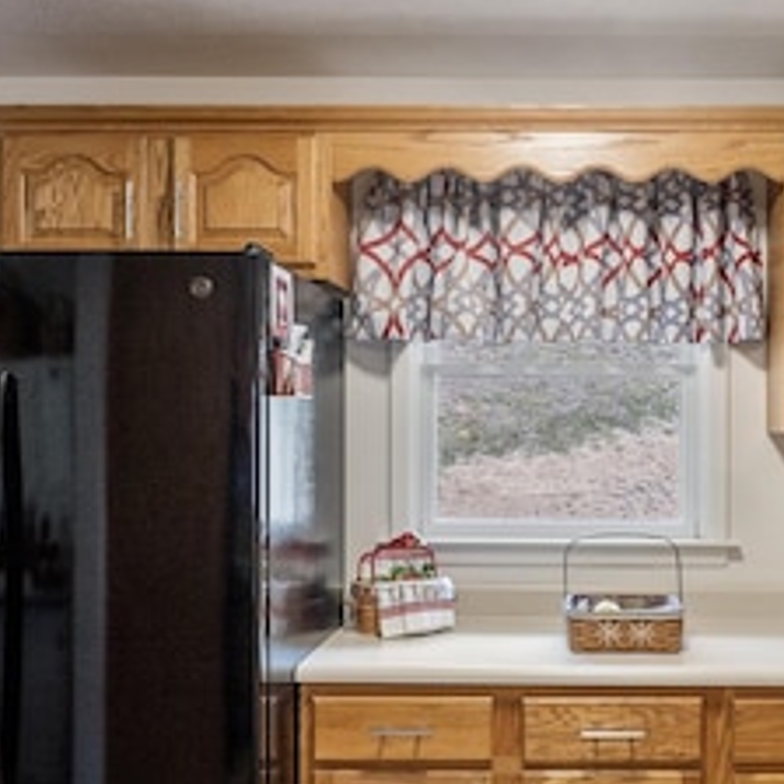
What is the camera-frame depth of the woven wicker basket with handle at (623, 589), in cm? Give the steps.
Opposite edges: (562, 595), (685, 595)
True span across the view ≈ 28.8 cm
Span in pixels = 685 - 562 = 123 px
Focal length ≈ 1160 px
Depth = focal length · true span / span in pixels = 1160 · 28.8 / 123 = 271.6 cm
